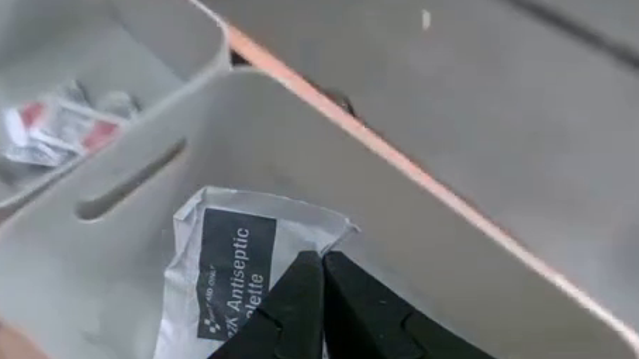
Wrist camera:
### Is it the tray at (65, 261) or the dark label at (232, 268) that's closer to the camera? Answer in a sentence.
In this photo, of the tray at (65, 261) and the dark label at (232, 268), the one closer to the camera is the dark label.

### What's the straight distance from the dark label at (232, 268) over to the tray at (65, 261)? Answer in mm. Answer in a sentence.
Going straight from the dark label at (232, 268) to the tray at (65, 261) covers 115 millimetres.

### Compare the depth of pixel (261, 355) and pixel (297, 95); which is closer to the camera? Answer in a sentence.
Out of pixel (261, 355) and pixel (297, 95), closest to the camera is pixel (261, 355).

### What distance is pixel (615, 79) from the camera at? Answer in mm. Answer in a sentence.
The distance from the camera to pixel (615, 79) is 1449 millimetres.

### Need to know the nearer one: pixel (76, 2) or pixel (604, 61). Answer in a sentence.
Of pixel (76, 2) and pixel (604, 61), the one in front from the camera's view is pixel (76, 2).

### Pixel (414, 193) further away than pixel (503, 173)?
No

